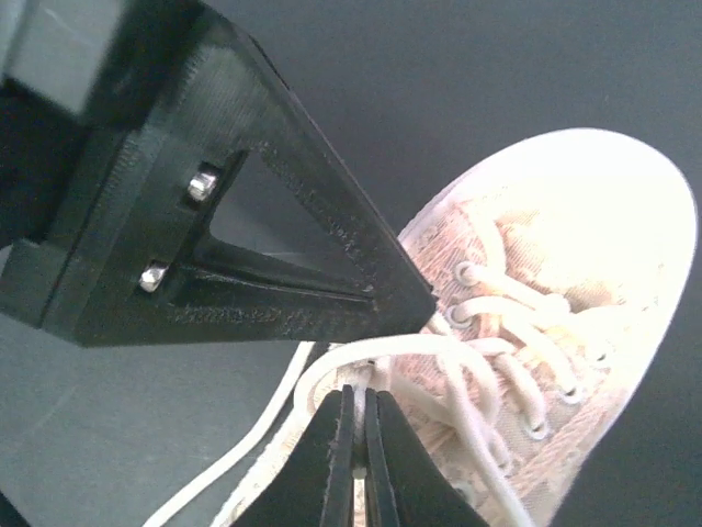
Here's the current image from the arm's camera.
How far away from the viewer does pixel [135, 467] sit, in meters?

0.175

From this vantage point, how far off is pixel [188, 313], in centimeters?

8.7

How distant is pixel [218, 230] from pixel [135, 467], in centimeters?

10.8

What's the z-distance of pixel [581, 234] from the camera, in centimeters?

15.1

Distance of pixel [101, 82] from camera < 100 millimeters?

yes

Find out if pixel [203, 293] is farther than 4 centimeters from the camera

yes

